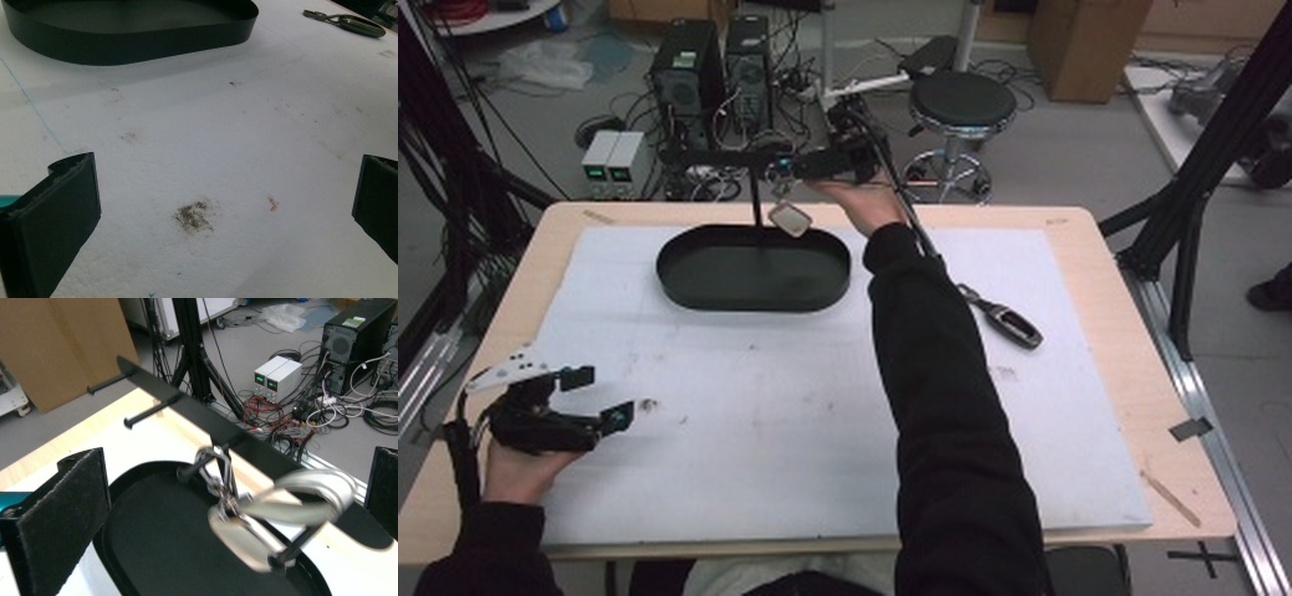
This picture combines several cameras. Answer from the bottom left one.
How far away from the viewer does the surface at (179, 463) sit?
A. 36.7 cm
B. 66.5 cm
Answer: A. 36.7 cm
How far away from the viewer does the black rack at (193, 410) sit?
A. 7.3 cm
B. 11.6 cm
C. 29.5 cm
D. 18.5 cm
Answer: D. 18.5 cm
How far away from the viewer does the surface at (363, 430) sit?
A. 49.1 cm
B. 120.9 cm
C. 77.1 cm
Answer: B. 120.9 cm
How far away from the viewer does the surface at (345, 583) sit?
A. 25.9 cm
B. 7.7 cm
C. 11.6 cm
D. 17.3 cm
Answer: A. 25.9 cm
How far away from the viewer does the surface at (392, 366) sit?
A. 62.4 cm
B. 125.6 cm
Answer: B. 125.6 cm
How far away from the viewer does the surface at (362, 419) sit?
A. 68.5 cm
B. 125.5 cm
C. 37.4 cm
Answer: B. 125.5 cm
